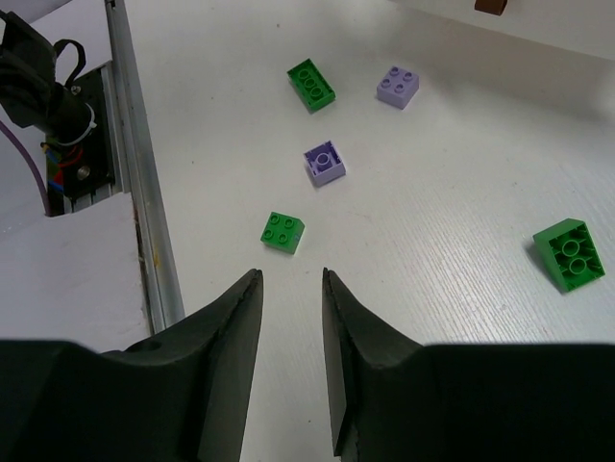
The range from the camera to the green brick at (567, 249) is 29.2 centimetres.
To grasp the small square at (282, 233), the gripper must open about 3.6 centimetres.
A gripper closing on the purple brick at (398, 87) needs an opening of about 3.6 centimetres.
